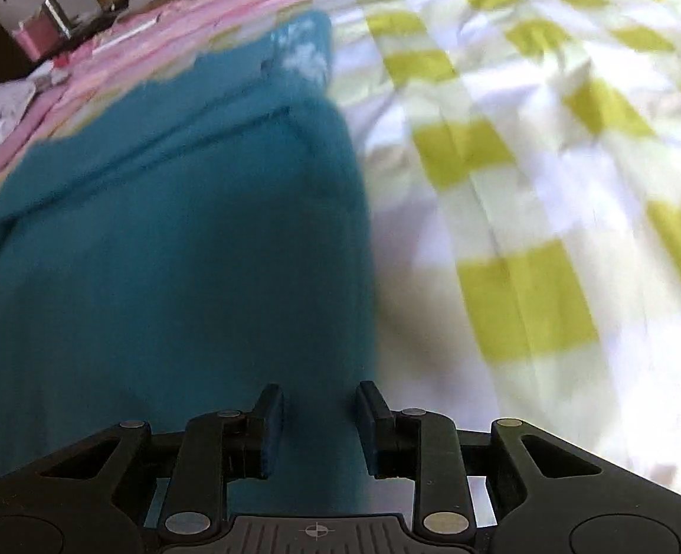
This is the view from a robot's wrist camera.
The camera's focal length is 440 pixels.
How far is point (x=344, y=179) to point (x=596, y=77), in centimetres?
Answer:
18.8 cm
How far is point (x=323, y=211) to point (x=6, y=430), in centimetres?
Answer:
24.1 cm
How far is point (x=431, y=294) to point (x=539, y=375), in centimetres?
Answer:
6.1 cm
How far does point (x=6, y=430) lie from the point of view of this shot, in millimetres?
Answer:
206 mm
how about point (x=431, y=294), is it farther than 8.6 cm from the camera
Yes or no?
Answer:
yes
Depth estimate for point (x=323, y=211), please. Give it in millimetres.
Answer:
229 mm
